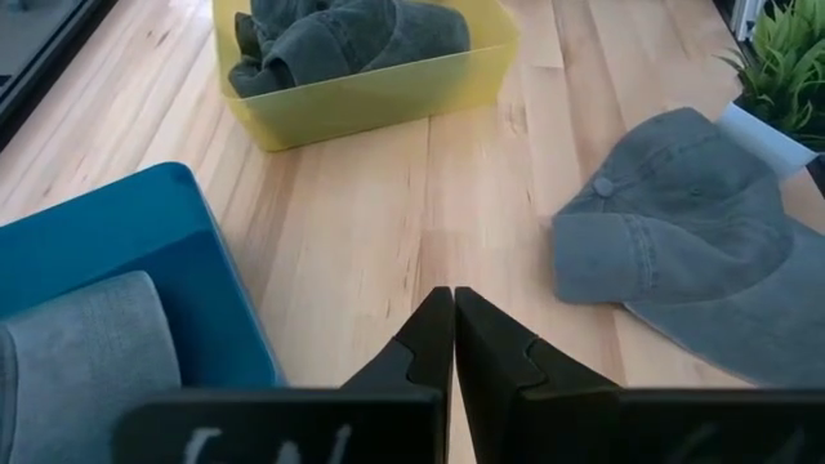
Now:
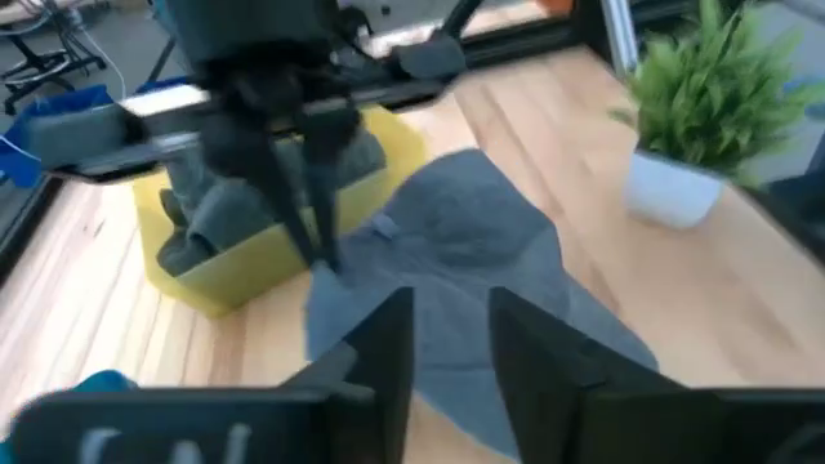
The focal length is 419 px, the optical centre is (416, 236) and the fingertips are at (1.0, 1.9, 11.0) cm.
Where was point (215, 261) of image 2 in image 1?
[288, 93]
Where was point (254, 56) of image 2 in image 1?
out of view
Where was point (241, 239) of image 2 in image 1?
[318, 79]
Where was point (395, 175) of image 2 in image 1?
[475, 60]
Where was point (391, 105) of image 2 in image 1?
out of view
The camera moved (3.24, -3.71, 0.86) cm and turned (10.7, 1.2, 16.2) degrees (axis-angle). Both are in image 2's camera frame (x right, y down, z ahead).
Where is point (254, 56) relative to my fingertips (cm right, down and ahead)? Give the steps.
Match in image 1: out of view, so can't triangulate
Estimated depth ~ 16.6 cm
Right of the camera = (x - centre x) * depth / focal length = (254 - 416) * 16.6 / 419 = -6.4 cm
Down from the camera = (y - centre y) * depth / focal length = (56 - 236) * 16.6 / 419 = -7.1 cm
Offset = (right, down, depth) - fingertips = (-6.4, -7.1, 16.6) - (1.0, 1.9, 11.0) = (-7.4, -9.0, 5.6) cm
Between the fingers? no
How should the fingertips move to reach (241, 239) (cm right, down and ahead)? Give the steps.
Match in image 1: (318, 79)
Lens distortion: small
Corrected for the turn = (318, 79) rotated by (-10.7, -1.2, -16.2) degrees = (286, 195)
Disparity in x = 286 - 241 = 45 px
Pixels from centre = 286 - 416 = -130 px
Depth = (focal length * move right - pixels from centre * move ahead) / disparity = (419 * 3.24 - (-130) * 0.86) / 45 = (1357.56 - (-111.8)) / 45 = 1469.36 / 45 = 32.7 cm
Right of the camera = (x - centre x) * depth / focal length = (241 - 416) * 32.7 / 419 = -13.7 cm
Down from the camera = (y - centre y) * depth / focal length = (239 - 236) * 32.7 / 419 = 0.2 cm
Offset = (right, down, depth) - fingertips = (-13.7, 0.2, 32.7) - (1.0, 1.9, 11.0) = (-14.7, -1.7, 21.7) cm
Between the fingers? no
